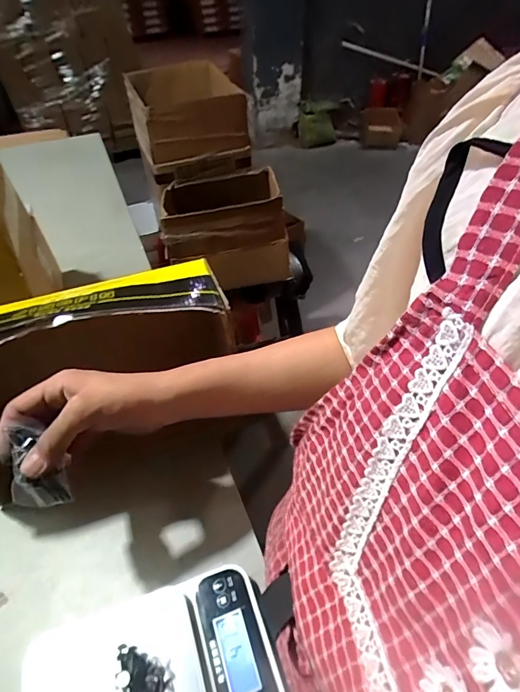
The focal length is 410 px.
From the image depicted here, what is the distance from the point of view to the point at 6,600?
0.416 m

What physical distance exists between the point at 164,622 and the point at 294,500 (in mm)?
196

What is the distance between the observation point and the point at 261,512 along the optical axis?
126.9 centimetres

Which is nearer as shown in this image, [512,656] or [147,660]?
[512,656]

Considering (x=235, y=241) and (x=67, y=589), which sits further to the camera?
(x=235, y=241)

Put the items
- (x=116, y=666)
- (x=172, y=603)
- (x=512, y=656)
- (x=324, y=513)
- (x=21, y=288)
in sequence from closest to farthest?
(x=512, y=656) → (x=324, y=513) → (x=116, y=666) → (x=172, y=603) → (x=21, y=288)

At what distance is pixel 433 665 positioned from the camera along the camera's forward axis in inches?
7.02

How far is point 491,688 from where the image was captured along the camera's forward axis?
152 mm

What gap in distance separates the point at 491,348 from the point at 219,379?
0.816 feet

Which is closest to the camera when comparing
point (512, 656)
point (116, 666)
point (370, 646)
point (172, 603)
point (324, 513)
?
point (512, 656)

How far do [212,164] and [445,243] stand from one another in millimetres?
1086

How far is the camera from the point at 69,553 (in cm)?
44.2

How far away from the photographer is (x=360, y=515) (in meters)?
0.221

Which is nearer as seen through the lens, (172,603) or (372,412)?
(372,412)

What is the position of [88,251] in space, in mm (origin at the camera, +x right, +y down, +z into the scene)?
(-361, -199, 869)

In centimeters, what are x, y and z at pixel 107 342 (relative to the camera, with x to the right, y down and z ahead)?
(-14.0, -0.3, 37.8)

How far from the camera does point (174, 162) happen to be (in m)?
1.143

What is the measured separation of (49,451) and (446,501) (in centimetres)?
28.3

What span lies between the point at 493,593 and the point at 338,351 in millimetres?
269

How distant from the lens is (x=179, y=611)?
38.2 centimetres

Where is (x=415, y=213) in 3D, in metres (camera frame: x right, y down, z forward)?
(0.093, -0.079, 0.247)

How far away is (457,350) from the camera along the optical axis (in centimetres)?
18.4

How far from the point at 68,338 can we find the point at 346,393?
0.838 feet
